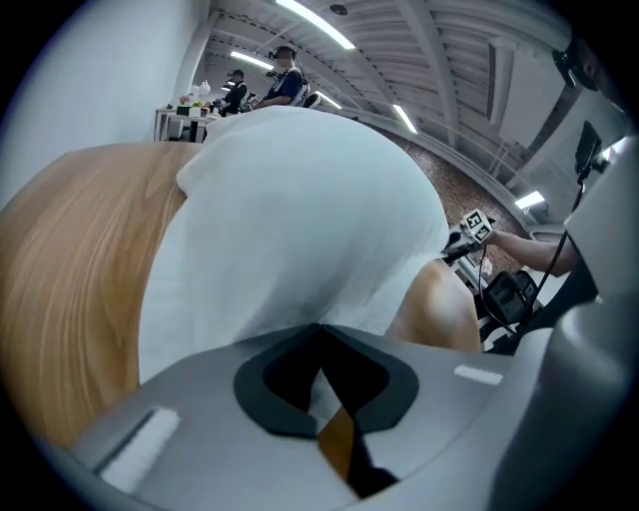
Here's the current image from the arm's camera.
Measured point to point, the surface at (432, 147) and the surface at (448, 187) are 4 ft apart.
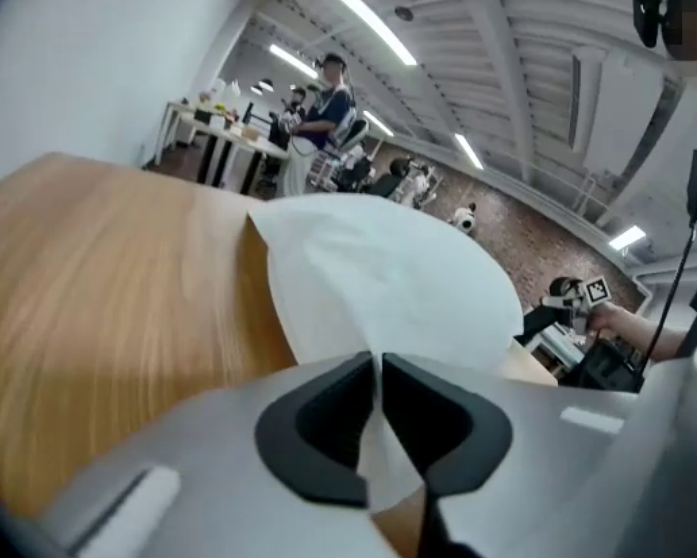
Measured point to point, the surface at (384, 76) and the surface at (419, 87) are 4 ft apart.
